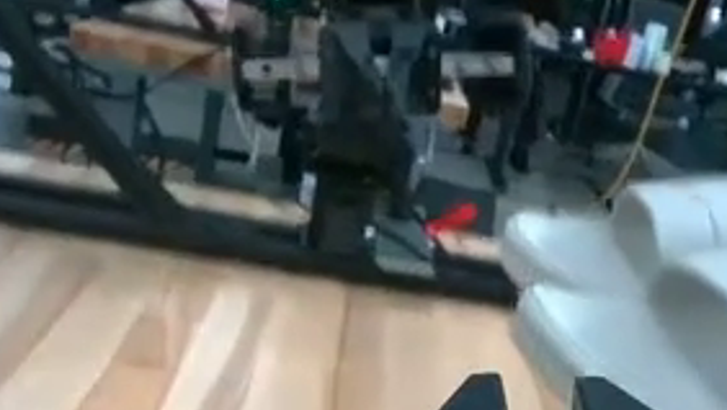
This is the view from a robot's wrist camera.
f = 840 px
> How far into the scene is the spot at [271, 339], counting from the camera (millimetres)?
600 millimetres.
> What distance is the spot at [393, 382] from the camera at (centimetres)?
56.4 centimetres.
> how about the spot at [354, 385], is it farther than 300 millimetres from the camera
Yes.
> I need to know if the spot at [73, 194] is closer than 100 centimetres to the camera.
Yes.
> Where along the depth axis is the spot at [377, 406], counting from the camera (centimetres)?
53.5 centimetres.
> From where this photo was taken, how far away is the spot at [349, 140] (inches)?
27.3 inches.
